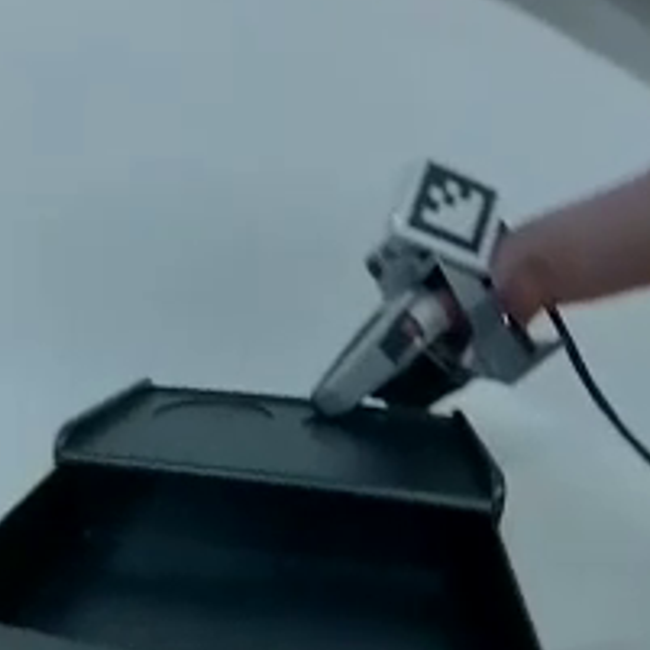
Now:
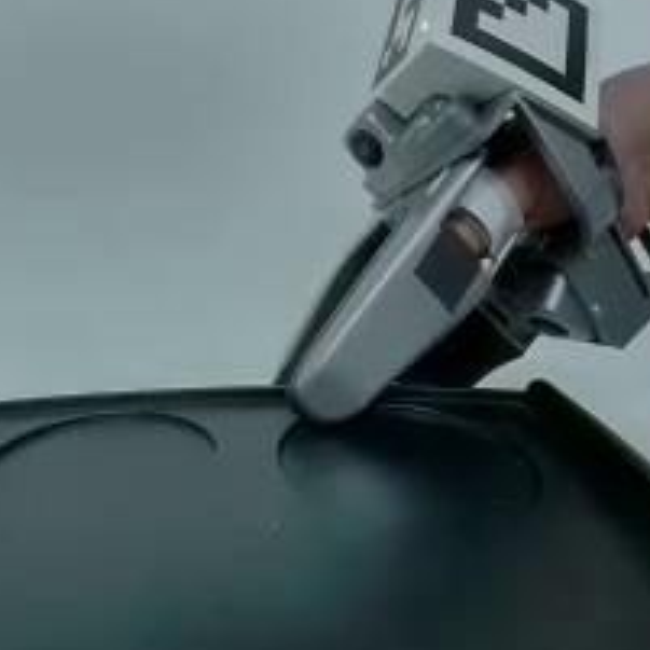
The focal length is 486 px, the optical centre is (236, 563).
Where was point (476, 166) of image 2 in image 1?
[418, 290]
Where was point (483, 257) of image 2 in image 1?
[417, 337]
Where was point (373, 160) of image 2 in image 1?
[378, 275]
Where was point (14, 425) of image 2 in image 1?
[167, 398]
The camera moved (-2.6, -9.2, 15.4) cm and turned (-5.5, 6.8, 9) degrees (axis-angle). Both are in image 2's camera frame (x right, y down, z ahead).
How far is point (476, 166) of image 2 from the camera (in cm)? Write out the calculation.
Match in image 1: (418, 290)
Lens distortion: too large to triangulate
Estimated depth: about 12.6 cm
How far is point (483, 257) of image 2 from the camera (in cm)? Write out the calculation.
Match in image 1: (417, 337)
Lens distortion: too large to triangulate
Estimated depth: about 13.6 cm
